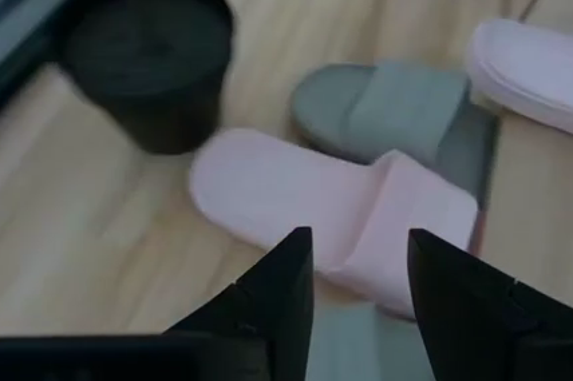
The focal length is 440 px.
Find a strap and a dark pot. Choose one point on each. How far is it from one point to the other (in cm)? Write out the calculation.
Strap: pixel (407, 104), depth ≈ 33.2 cm
Dark pot: pixel (142, 47), depth ≈ 29.6 cm
Offset across the image ≈ 19.2 cm
Depth offset = 33.2 - 29.6 = 3.6 cm
Total distance = √(offset across the image² + depth offset²) = √(19.2² + 3.6²) = 19.5 cm
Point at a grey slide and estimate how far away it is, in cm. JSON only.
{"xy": [368, 108], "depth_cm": 33.4}
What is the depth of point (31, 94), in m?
0.369
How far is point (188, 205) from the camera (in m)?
0.336
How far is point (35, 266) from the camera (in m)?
0.302
